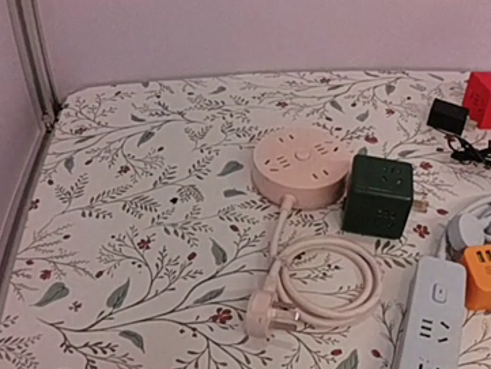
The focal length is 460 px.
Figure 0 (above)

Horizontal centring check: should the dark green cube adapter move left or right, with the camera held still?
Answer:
left
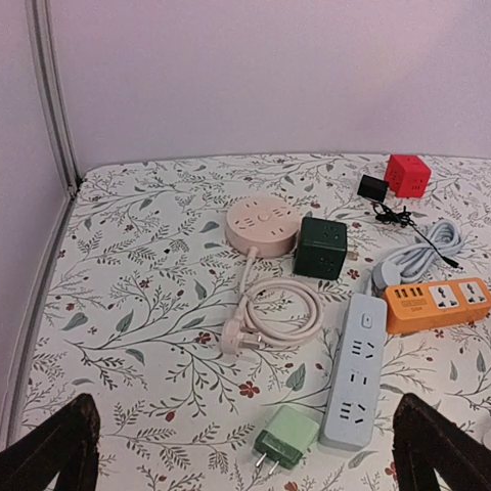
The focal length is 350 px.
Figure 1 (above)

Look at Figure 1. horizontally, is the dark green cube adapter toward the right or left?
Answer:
right
